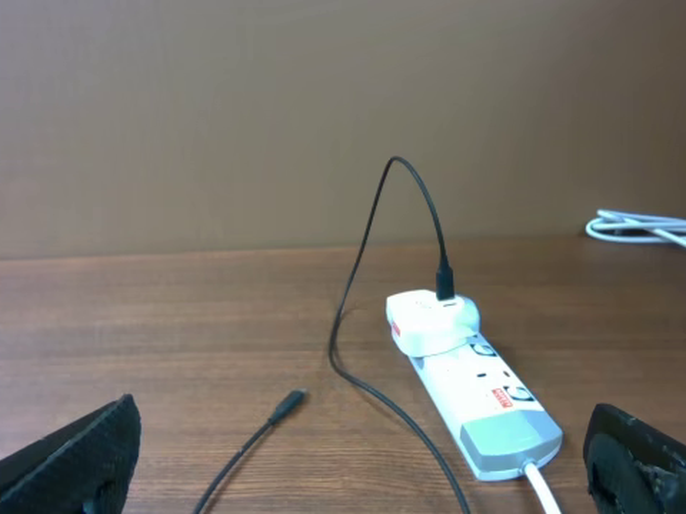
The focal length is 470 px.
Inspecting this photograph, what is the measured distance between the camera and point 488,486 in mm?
284

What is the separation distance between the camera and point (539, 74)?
1.757 feet

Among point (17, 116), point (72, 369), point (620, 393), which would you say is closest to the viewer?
point (620, 393)

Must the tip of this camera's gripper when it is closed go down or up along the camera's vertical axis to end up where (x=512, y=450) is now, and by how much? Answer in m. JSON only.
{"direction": "down", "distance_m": 0.084}

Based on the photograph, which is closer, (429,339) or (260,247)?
(429,339)

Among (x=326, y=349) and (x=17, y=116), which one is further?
(x=17, y=116)

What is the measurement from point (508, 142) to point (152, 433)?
1.630ft

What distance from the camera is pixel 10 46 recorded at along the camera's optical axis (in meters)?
0.543

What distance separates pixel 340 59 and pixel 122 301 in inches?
14.72

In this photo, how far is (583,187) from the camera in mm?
593

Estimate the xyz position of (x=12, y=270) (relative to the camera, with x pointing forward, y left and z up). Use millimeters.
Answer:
(630, 439, -18)

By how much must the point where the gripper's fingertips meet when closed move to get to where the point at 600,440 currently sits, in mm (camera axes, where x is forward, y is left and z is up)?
(-8, -46, -1)

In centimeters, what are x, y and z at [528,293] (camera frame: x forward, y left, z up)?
(49.2, -20.0, -3.9)

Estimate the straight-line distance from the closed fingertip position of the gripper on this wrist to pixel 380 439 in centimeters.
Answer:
25.0

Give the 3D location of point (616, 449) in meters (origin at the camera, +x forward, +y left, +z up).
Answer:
(0.081, -0.050, -0.035)

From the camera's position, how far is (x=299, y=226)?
2.069 feet

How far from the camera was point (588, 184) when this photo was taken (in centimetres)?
59.2

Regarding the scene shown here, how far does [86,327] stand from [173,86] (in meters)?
0.292

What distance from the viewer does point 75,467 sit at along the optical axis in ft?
0.249

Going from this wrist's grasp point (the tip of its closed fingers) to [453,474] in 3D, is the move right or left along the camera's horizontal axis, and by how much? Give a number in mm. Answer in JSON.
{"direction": "right", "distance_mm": 68}

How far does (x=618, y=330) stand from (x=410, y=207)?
0.948ft

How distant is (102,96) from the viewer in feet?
1.852

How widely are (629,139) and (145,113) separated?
1.974 ft

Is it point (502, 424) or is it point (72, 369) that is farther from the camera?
point (72, 369)

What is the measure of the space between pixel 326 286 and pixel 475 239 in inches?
8.90

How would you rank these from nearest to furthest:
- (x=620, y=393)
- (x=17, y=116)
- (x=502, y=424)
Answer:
1. (x=502, y=424)
2. (x=620, y=393)
3. (x=17, y=116)

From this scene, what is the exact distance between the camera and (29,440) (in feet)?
1.151
